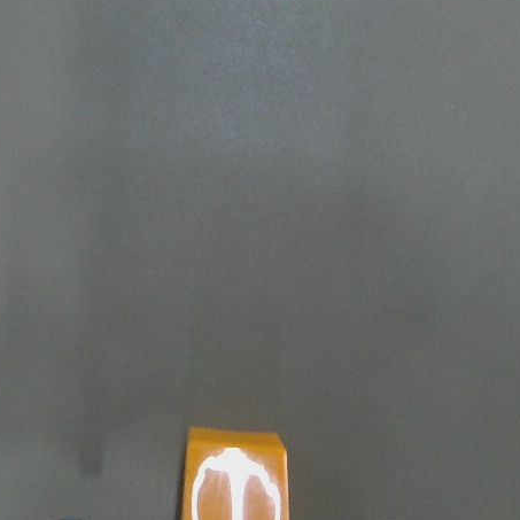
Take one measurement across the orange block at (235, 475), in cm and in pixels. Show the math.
Actual span: about 3.1 cm
Opposite edges: (184, 475), (286, 475)
Span in pixels = 286 - 184 = 102 px
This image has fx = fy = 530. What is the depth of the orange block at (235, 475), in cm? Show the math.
Depth = focal length * actual span / span in pixels = 530 * 3.1 / 102 = 16.1 cm
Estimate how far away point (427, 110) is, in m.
0.19
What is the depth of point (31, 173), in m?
0.19
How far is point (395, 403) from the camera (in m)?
0.18
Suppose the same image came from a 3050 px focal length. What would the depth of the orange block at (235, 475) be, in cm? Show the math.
Depth = focal length * actual span / span in pixels = 3050 * 3.1 / 102 = 92.7 cm
